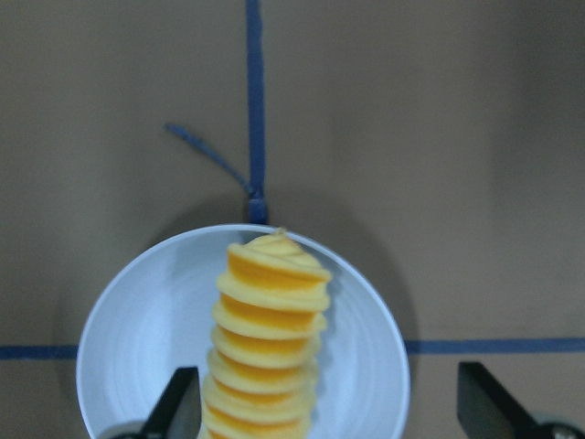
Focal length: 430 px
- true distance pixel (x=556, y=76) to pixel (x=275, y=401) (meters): 0.243
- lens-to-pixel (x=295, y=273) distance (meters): 0.219
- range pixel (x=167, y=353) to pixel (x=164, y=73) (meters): 0.178
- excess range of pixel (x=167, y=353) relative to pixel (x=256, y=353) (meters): 0.061
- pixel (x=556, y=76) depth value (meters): 0.244
